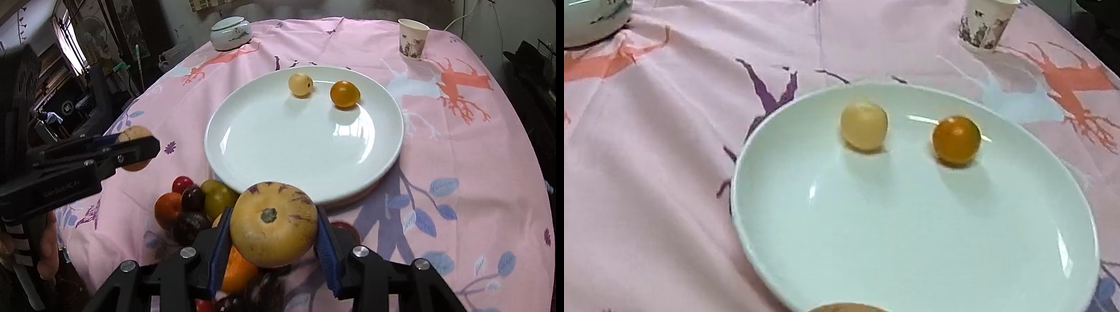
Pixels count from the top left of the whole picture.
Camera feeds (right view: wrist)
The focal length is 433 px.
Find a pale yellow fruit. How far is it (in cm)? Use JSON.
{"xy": [863, 126], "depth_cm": 32.1}
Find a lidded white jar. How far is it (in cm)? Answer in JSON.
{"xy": [585, 7], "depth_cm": 41.0}
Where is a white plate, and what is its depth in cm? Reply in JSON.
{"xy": [913, 251], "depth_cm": 28.0}
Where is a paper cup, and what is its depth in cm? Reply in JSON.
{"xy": [989, 16], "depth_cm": 46.6}
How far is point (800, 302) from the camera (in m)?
0.221
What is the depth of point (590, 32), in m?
0.435
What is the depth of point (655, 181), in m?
0.301
